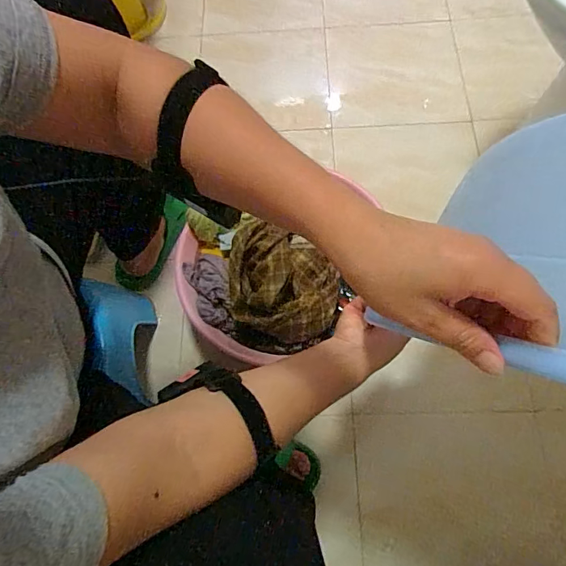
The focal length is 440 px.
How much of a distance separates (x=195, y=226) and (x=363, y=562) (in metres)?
0.570

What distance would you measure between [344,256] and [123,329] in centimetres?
52.7

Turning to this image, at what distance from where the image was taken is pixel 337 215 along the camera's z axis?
0.844ft

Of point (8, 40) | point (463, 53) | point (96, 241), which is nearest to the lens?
point (8, 40)

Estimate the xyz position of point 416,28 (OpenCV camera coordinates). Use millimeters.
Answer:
(317, -604, 1054)

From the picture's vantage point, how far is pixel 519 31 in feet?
3.298

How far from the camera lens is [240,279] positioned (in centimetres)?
64.6

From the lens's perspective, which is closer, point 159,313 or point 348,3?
point 159,313

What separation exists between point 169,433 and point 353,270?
0.663 feet

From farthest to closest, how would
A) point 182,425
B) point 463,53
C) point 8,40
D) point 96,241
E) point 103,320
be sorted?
point 463,53 → point 96,241 → point 103,320 → point 182,425 → point 8,40

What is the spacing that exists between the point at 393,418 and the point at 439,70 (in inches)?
30.32

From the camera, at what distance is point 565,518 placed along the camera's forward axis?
67.1 cm

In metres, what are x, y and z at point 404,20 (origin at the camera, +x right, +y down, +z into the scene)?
(0.292, -0.634, 1.070)

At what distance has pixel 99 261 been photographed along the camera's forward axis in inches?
31.53

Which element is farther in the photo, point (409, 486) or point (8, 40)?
point (409, 486)

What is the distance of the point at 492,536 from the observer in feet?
2.172

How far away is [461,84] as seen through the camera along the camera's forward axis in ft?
3.222

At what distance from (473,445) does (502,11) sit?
981mm

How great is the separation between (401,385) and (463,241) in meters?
0.549

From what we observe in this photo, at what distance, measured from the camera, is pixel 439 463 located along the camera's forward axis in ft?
2.338

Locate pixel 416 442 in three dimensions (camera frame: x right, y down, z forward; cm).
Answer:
(21.8, 26.1, 72.4)

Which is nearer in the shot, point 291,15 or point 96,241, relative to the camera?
point 96,241

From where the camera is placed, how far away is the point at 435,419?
73.3cm
